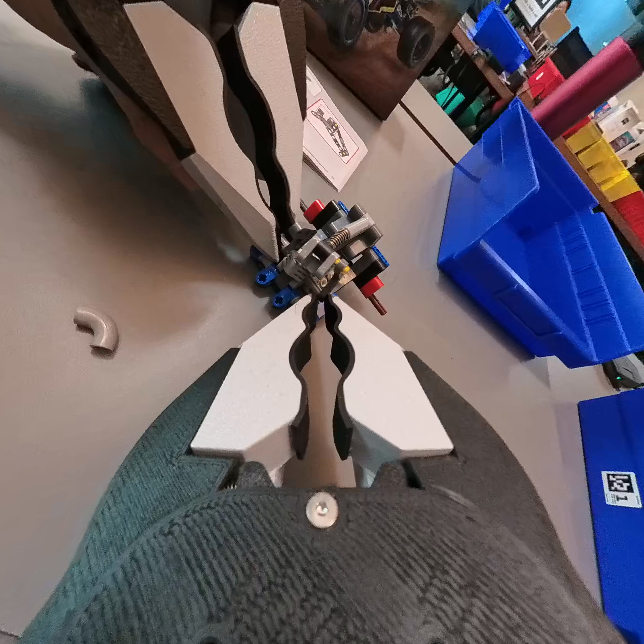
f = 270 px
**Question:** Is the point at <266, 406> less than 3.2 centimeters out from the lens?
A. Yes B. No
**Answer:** B

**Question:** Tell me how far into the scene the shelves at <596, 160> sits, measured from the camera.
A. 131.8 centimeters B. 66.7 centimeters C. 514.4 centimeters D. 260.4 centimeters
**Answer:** A

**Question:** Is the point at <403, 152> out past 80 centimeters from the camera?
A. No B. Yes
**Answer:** A

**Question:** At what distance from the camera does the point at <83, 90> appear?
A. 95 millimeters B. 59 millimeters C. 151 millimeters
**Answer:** C

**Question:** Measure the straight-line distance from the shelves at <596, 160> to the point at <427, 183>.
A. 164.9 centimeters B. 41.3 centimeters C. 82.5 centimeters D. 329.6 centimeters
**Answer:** A

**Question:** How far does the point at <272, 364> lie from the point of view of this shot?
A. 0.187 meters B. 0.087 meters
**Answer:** B

